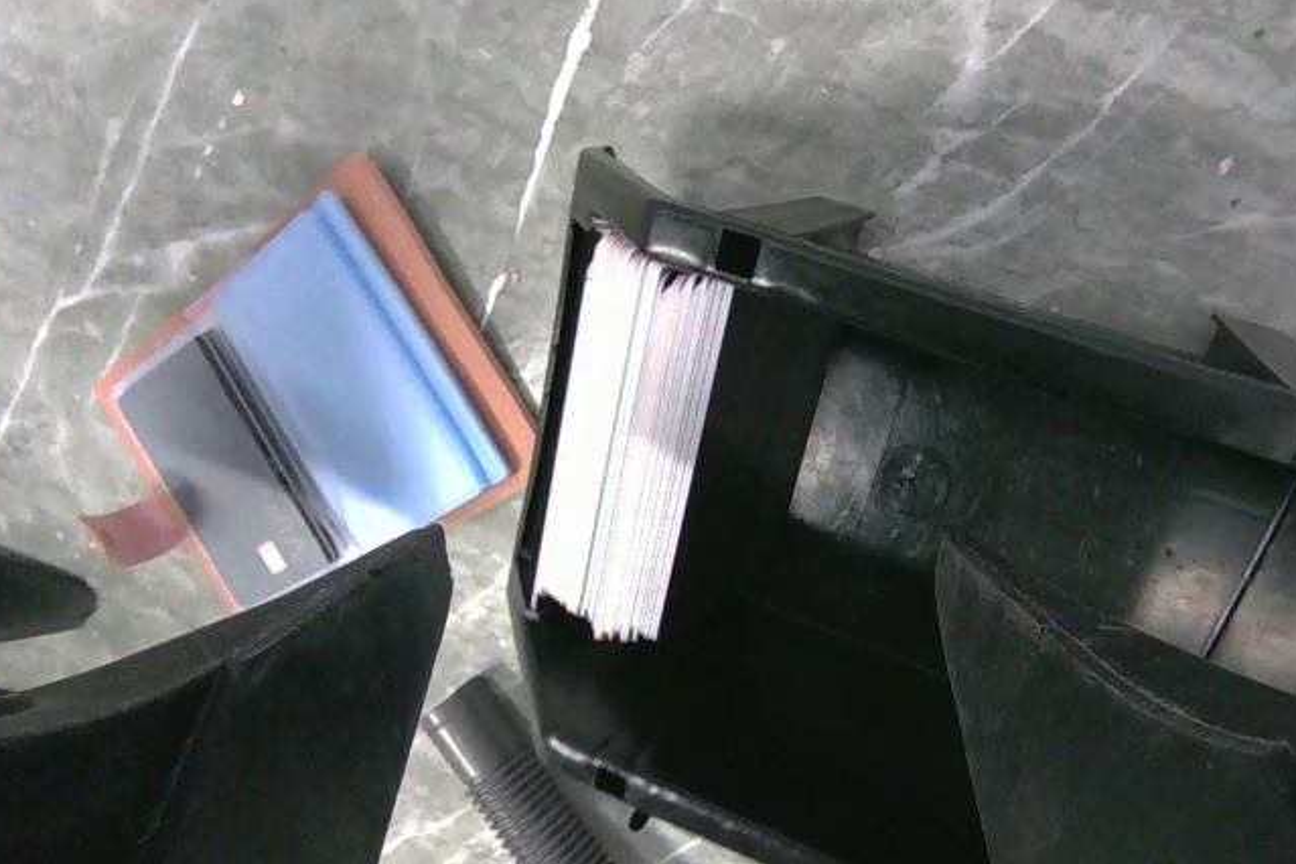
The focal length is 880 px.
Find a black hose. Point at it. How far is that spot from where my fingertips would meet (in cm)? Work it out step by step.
Where the fingertips would meet: at (687, 551), depth ≈ 14.9 cm
Black hose: at (475, 729), depth ≈ 27.7 cm
Forward = object depth - fingertip depth = 27.7 - 14.9 = 12.8 cm
Right of the fingertips ≈ -7.2 cm
Down from the fingertips ≈ 7.3 cm
Total distance = sqrt(forward^2 + right^2 + down^2) = sqrt(12.8^2 + (-7.2)^2 + 7.3^2) = 16.4 cm
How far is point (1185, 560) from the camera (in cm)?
20.2
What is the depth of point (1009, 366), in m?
0.13
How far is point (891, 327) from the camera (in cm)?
13.2
